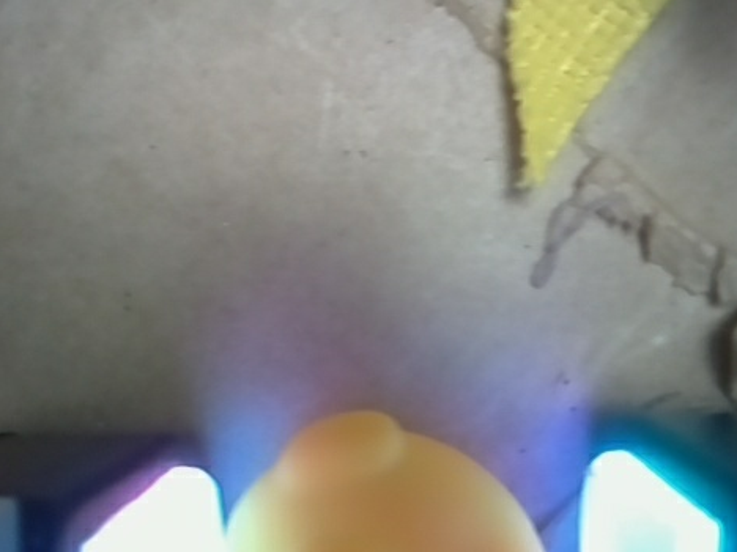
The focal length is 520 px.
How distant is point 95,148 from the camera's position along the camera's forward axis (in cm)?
5.9

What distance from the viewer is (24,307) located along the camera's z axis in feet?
0.199

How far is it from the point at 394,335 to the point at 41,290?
42mm

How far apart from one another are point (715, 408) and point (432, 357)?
3.6cm

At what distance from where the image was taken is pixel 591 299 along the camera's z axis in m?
0.061

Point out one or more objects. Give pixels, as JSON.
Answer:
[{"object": "yellow duck", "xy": [378, 543]}]

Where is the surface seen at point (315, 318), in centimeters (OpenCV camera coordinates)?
(-0.6, 0.5, 6.1)

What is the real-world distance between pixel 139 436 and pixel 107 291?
0.018 meters

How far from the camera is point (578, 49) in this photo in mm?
56

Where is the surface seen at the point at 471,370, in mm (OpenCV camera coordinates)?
(12, 11, 61)

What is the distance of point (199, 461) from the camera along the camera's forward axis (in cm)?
6.2

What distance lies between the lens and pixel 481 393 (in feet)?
0.202

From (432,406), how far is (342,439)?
0.037ft

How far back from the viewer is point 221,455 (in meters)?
0.062

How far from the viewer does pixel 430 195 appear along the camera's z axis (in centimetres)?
6.0
